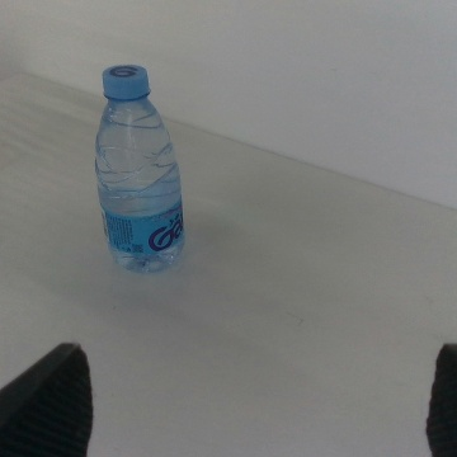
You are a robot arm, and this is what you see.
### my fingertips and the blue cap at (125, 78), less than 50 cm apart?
yes

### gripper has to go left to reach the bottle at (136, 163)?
yes

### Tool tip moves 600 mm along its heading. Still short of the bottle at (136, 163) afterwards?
no

